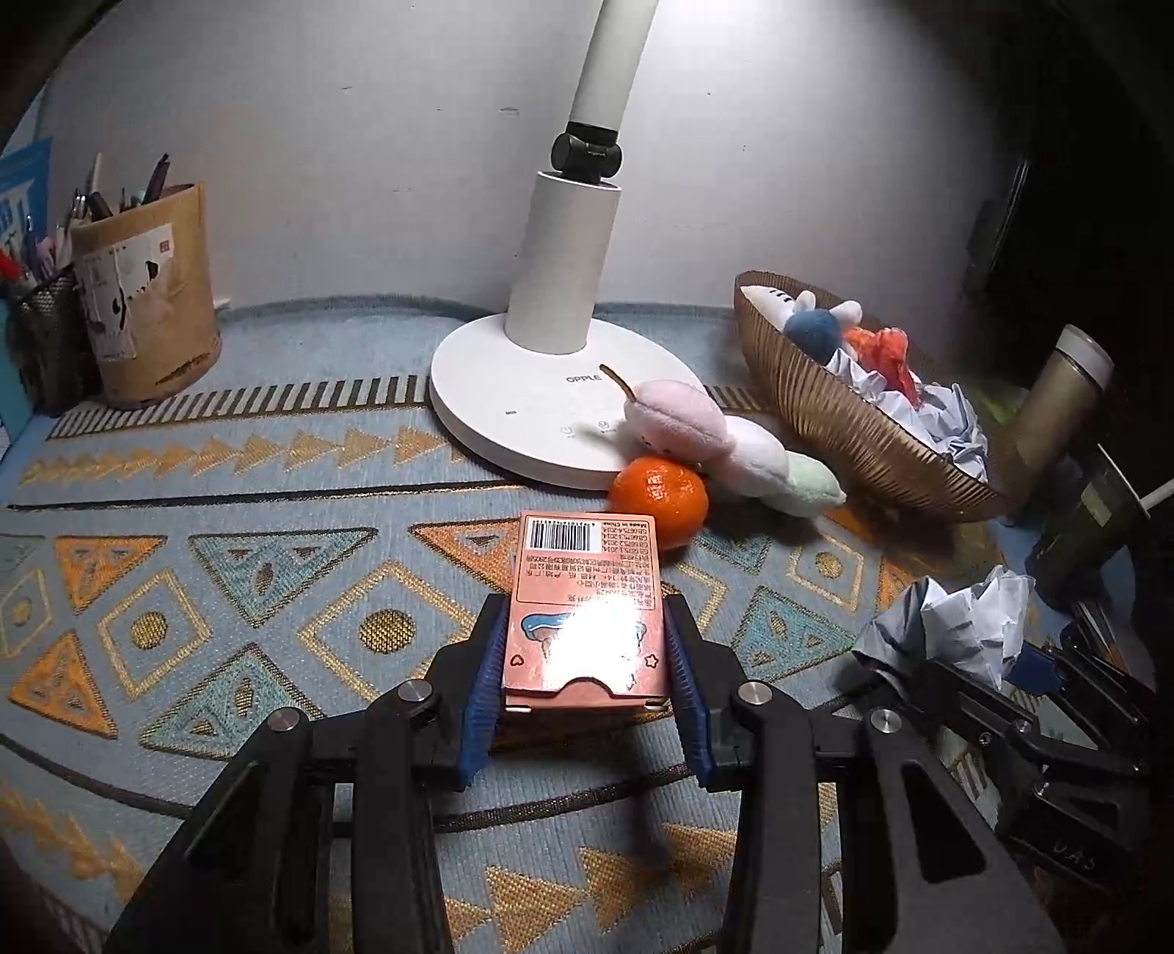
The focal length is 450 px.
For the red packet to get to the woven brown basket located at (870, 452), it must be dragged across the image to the right.
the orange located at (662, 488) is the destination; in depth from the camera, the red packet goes farther
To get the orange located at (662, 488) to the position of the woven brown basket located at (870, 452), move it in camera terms 11.4 cm right, 1.8 cm up and 2.5 cm forward.
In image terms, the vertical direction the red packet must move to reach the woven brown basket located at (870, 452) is up.
